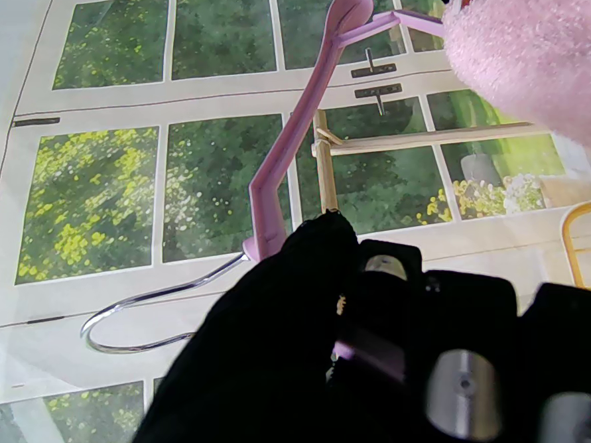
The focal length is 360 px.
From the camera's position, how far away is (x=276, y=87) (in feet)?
1.921

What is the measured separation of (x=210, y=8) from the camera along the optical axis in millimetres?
662

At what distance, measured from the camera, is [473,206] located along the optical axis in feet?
1.627

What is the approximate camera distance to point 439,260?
1.556 feet

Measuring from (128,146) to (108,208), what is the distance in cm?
10.1

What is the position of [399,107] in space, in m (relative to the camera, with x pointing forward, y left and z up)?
(0.557, -0.164, 0.179)

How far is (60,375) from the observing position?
440 mm

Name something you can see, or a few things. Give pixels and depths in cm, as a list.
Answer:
- metal hook (132, 301): 46.5 cm

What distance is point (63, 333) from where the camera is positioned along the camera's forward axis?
0.458 m

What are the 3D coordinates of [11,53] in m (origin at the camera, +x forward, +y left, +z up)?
(0.644, 0.461, 0.274)

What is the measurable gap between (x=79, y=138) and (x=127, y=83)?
11.7cm

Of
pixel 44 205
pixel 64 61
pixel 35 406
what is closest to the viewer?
pixel 35 406

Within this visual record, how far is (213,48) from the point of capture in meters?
0.626

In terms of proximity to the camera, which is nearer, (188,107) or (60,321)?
(60,321)

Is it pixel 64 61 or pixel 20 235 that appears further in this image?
pixel 64 61

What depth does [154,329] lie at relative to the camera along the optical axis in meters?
0.451

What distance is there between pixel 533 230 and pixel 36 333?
656 millimetres

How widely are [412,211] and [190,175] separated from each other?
1.040 ft
